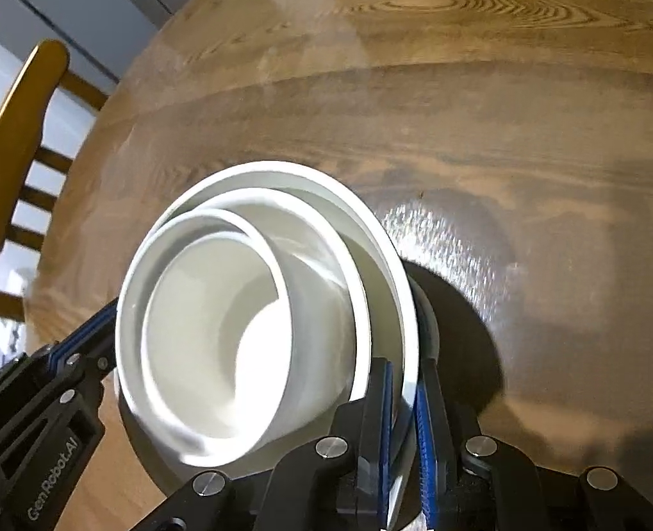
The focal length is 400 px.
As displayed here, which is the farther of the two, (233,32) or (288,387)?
(233,32)

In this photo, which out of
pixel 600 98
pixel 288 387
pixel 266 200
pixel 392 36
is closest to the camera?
pixel 288 387

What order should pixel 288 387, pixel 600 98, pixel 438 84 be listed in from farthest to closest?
pixel 438 84 → pixel 600 98 → pixel 288 387

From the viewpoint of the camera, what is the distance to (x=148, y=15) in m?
0.910

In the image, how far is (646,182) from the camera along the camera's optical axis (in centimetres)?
14.3

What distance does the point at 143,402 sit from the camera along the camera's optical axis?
0.433ft

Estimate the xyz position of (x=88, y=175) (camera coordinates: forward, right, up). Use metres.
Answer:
(0.405, -0.292, 0.105)

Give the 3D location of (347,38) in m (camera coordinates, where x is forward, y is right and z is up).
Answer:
(0.267, 0.009, 0.173)

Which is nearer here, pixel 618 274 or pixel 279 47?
pixel 618 274

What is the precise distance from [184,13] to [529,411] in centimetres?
59.7

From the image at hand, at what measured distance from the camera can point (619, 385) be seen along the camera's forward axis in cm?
12.7

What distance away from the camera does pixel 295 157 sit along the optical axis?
0.246m

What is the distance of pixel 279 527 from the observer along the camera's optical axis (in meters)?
0.055

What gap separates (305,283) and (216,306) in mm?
58

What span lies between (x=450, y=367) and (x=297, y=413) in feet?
0.275

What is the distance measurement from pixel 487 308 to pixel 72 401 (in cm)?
16.8

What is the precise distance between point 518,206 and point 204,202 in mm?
142

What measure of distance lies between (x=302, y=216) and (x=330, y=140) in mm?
126

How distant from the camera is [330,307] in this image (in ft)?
0.385

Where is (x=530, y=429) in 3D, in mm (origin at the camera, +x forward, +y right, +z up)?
(140, 83, -70)

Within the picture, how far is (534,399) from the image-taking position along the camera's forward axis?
143 millimetres

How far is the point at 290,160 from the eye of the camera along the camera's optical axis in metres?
0.247

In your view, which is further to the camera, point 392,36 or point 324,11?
point 324,11
